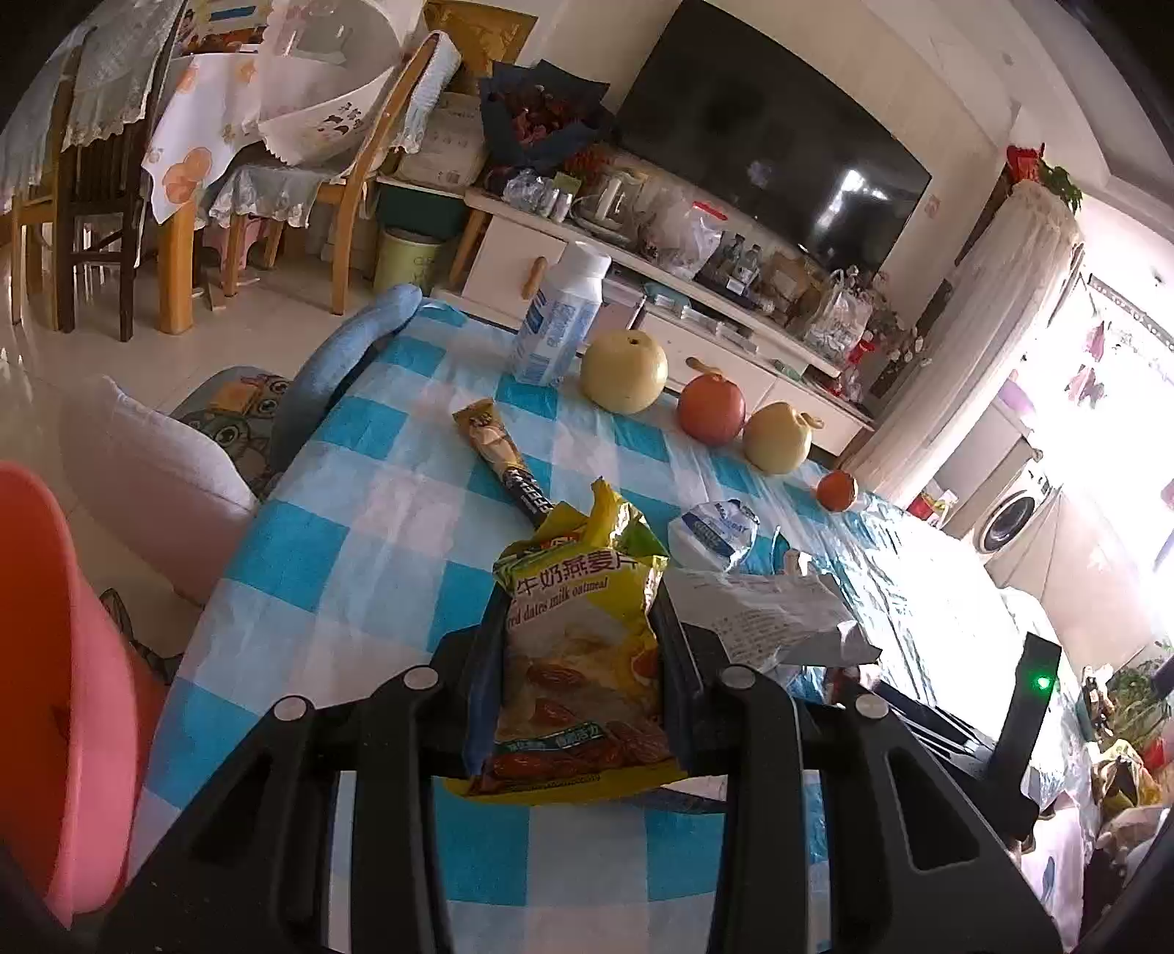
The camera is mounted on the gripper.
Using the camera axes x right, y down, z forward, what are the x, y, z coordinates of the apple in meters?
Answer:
[0.134, -0.073, 0.444]
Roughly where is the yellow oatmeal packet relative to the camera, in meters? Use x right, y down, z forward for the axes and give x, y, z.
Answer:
[0.000, 0.039, 0.091]
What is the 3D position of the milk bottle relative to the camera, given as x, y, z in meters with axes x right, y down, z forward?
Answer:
[-0.015, -0.139, 0.363]
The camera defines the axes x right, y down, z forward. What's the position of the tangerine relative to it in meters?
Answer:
[0.315, 0.015, 0.486]
